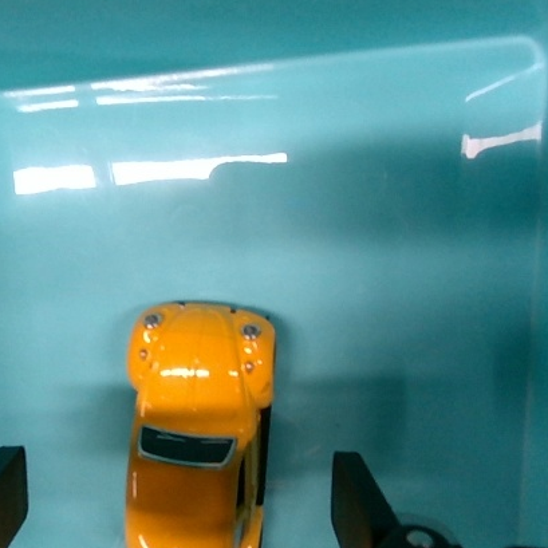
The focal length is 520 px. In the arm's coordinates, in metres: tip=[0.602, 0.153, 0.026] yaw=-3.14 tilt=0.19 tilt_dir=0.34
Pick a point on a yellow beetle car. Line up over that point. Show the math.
Yellow beetle car: pixel (198, 460)
Where the gripper would land: (180, 480)
Gap right in the picture ≈ 0.008 m
Gap up in the picture ≈ 0.011 m
Picture right, in the arm's axes = (cos(yaw), sin(yaw)) = (cos(-3.14), sin(-3.14)) = (-1.000, -0.002)
Picture up, in the arm's axes = (-sin(yaw), cos(yaw)) = (0.002, -1.000)
Move = gap right × picture right + gap up × picture up = 0.008 × (-1.000, -0.002) + 0.011 × (0.002, -1.000) = (-0.008, -0.011) m
Target = tip + move = (0.602, 0.153) + (-0.008, -0.011) = (0.594, 0.142) m
Length of the move = √((-0.008)² + (-0.011)²) = 0.014 m
Lined up before the move (within 0.02 m)? 0.014 < 0.02, so yes
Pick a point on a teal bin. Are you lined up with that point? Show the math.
Teal bin: pixel (397, 253)
Where the gripper would land: (180, 480)
Gap right in the picture ≈ 0.068 m
Gap up in the picture ≈ 0.070 m
Picture right, in the arm's axes = (cos(yaw), sin(yaw)) = (cos(-3.14), sin(-3.14)) = (-1.000, -0.002)
Picture up, in the arm's axes = (-sin(yaw), cos(yaw)) = (0.002, -1.000)
Move = gap right × picture right + gap up × picture up = 0.068 × (-1.000, -0.002) + 0.070 × (0.002, -1.000) = (-0.068, -0.070) m
Target = tip + move = (0.602, 0.153) + (-0.068, -0.070) = (0.534, 0.083) m
Length of the move = √((-0.068)² + (-0.070)²) = 0.098 m
Lined up (within 0.02 m)? 0.098 ≥ 0.02, so no
